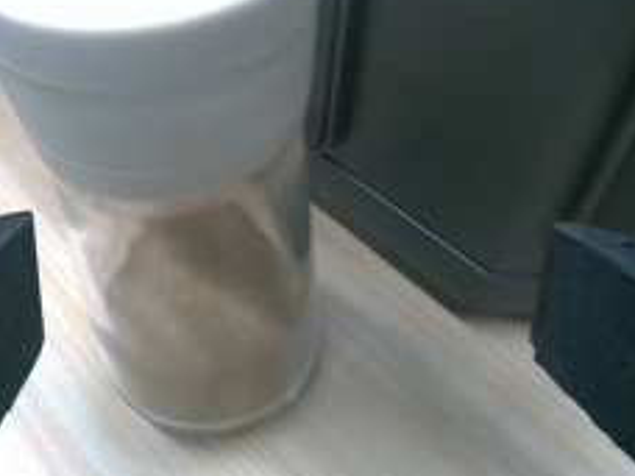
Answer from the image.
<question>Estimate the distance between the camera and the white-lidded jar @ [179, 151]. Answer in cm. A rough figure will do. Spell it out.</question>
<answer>eight centimetres</answer>
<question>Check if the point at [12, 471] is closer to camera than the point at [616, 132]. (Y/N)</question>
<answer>N</answer>
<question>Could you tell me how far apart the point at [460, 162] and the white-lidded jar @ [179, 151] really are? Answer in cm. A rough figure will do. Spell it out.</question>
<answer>eight centimetres</answer>
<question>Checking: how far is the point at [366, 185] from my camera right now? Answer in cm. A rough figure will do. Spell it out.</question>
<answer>seventeen centimetres</answer>
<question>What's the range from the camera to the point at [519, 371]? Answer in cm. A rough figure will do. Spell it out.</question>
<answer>sixteen centimetres</answer>
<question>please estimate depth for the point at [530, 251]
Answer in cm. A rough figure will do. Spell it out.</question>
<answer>fourteen centimetres</answer>
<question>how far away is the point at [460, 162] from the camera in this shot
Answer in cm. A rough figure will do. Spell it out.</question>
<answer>fourteen centimetres</answer>
